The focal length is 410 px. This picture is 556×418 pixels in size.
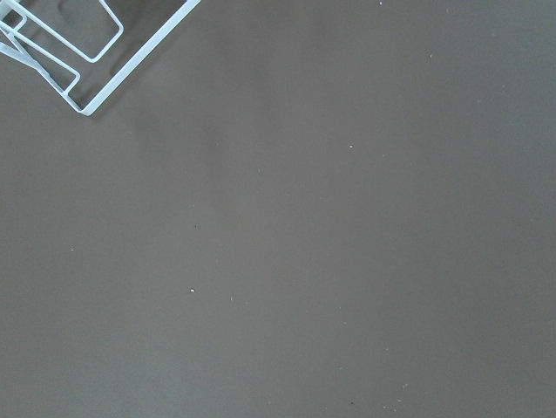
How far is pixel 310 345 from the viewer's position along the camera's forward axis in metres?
0.384

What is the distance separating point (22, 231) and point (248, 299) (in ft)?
0.771

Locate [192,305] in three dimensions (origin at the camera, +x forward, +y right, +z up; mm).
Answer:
(391, -83, -93)

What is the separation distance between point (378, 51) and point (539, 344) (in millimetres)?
307

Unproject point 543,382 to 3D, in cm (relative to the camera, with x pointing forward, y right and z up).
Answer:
(37.0, 24.5, -16.0)

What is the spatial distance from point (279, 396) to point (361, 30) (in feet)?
1.156

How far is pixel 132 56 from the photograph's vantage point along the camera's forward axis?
389 millimetres

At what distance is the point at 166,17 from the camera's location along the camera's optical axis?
0.386 metres

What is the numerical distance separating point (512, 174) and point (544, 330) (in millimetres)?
145

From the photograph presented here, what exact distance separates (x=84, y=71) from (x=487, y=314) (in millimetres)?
445

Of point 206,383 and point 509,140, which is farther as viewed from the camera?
point 206,383

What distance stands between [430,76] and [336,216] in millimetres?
154

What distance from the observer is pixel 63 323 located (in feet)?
1.313

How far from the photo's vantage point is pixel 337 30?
37.6cm

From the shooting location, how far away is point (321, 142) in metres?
0.379

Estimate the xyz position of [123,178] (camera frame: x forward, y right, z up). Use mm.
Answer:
(393, -150, 29)

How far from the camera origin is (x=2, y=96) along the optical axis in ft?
1.311

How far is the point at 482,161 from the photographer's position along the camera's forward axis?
369mm

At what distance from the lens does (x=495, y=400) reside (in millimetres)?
373
